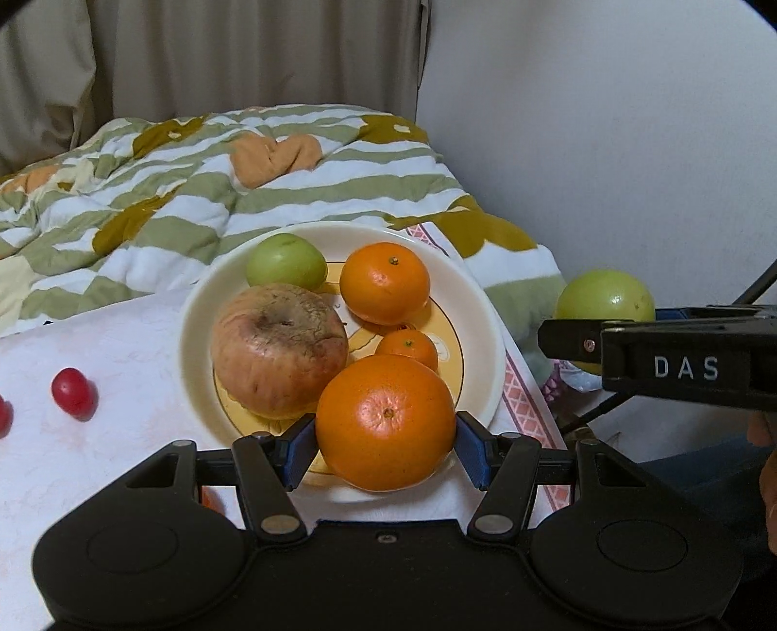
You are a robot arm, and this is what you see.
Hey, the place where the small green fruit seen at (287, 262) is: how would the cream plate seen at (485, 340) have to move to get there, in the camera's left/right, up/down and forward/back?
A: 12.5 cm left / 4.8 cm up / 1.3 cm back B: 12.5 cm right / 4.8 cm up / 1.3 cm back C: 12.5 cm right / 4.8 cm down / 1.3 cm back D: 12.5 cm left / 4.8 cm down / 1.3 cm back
A
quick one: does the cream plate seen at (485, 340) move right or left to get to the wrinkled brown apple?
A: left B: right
A
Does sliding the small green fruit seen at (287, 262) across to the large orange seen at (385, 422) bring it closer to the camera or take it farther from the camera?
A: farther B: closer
B
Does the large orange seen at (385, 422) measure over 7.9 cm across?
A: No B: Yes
A
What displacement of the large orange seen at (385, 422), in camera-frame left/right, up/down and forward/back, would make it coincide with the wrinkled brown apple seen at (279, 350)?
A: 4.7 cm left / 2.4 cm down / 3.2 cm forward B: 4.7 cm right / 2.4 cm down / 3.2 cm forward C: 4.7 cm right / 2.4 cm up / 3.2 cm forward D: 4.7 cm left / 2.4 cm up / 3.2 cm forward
D
